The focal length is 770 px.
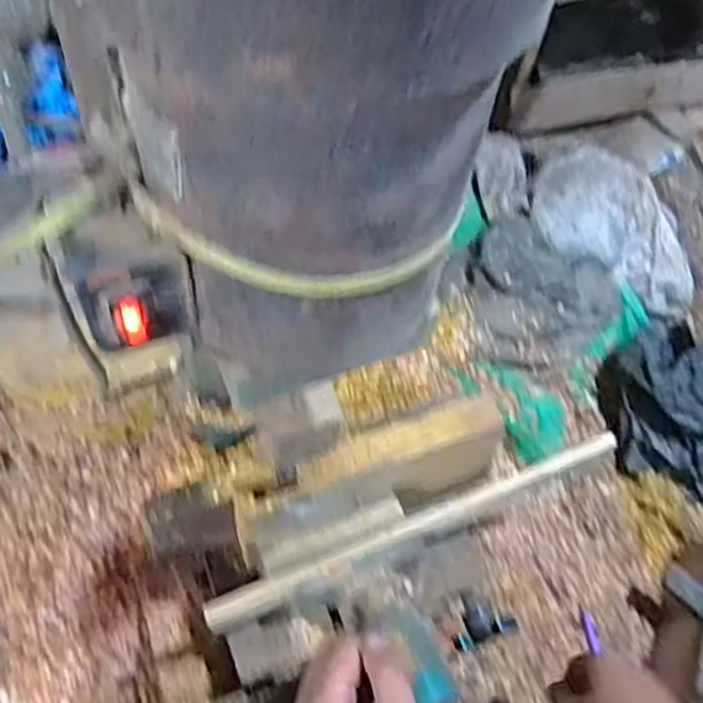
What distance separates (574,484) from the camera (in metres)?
0.873

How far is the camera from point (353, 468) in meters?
0.583

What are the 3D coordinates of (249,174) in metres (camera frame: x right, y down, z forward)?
(-0.029, -0.050, 0.212)

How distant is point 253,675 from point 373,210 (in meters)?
0.503

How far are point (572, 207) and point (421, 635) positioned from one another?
1.914 ft

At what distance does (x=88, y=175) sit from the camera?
25.1 centimetres

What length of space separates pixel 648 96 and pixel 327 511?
0.899 metres

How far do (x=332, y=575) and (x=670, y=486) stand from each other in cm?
47.9

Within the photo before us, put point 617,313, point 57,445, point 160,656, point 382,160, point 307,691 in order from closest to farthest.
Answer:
point 382,160 < point 307,691 < point 160,656 < point 57,445 < point 617,313

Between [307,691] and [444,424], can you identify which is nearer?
[307,691]

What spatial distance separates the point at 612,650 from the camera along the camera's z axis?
80.7cm

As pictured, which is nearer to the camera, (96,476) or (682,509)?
(96,476)

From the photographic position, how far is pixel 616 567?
2.796 ft

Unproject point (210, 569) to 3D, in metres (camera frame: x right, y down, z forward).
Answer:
(-0.117, 0.177, 0.655)

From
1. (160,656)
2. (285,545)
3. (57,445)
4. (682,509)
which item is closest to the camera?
(285,545)

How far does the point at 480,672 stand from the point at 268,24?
0.720 metres

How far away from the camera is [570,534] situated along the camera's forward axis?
2.787 feet

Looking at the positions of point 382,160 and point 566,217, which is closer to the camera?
point 382,160

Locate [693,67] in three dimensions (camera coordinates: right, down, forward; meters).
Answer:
(0.524, -0.439, 1.163)

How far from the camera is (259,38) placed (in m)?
0.164

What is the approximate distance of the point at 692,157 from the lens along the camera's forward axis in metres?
1.215

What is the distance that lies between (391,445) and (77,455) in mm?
347

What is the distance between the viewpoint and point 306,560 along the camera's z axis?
594mm
